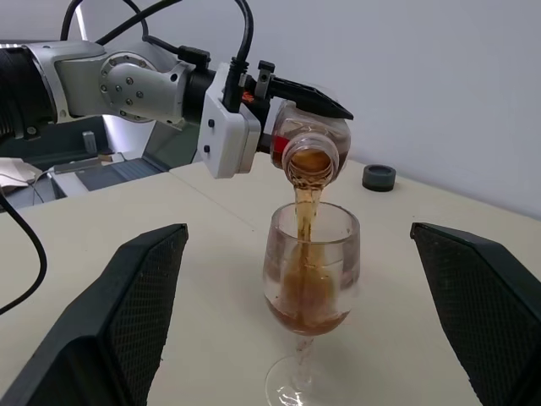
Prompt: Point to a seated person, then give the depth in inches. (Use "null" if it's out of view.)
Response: null

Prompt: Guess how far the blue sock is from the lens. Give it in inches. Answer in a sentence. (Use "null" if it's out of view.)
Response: null

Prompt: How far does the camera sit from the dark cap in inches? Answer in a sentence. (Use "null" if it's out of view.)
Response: It's about 24.8 inches away.

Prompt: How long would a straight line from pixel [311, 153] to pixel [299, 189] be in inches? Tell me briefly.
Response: Approximately 1.2 inches.

